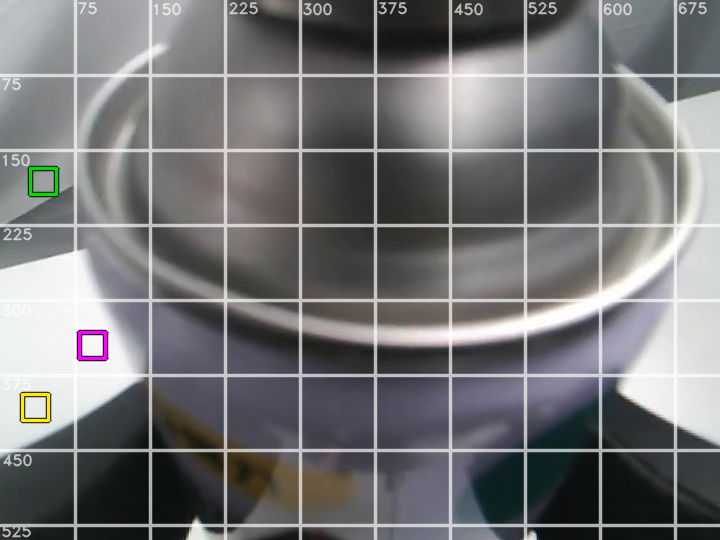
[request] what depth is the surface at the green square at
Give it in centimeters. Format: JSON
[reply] {"estimate_cm": 65.1}
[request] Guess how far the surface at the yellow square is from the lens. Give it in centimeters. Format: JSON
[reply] {"estimate_cm": 37.6}
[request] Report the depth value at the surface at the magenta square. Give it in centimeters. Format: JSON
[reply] {"estimate_cm": 40.7}
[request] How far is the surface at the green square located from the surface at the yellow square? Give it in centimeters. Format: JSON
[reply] {"estimate_cm": 36.2}
